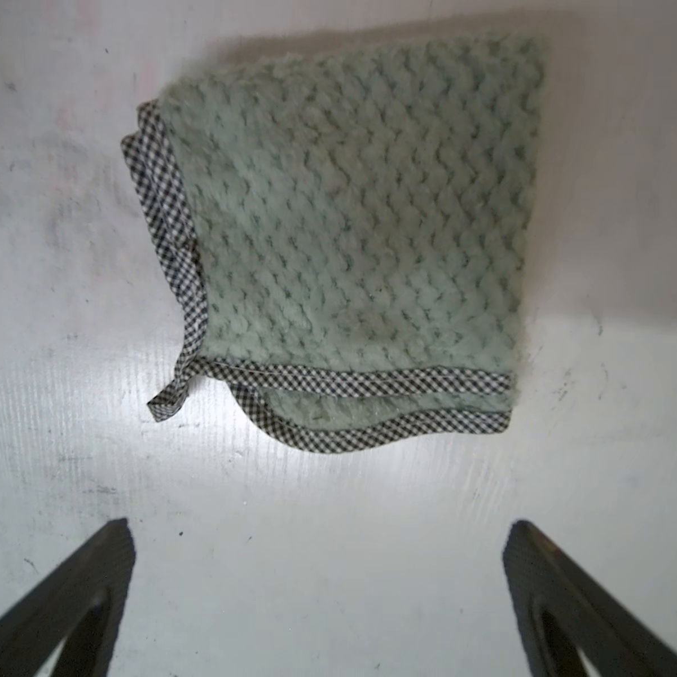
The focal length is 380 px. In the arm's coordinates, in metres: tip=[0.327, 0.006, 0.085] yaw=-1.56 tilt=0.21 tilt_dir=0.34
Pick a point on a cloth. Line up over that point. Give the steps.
Cloth: at (334, 179)
Where the gripper would land: (324, 437)
Gap right in the image ≈ 0.002 m
Gap up in the image ≈ 0.086 m
Image right, in the arm's axes = (cos(yaw), sin(yaw)) = (cos(-1.56), sin(-1.56)) = (0.011, -1.000)
Image up, in the arm's axes = (-sin(yaw), cos(yaw)) = (1.000, 0.011)
Move = gap right × image right + gap up × image up = 0.002 × (0.011, -1.000) + 0.086 × (1.000, 0.011) = (0.086, -0.001) m
New position = tip + move = (0.327, 0.006) + (0.086, -0.001) = (0.413, 0.005) m
Length of the move = √(0.086² + (-0.001)²) = 0.086 m
Lined up before the move (within 0.02 m)? 0.086 ≥ 0.02, so no
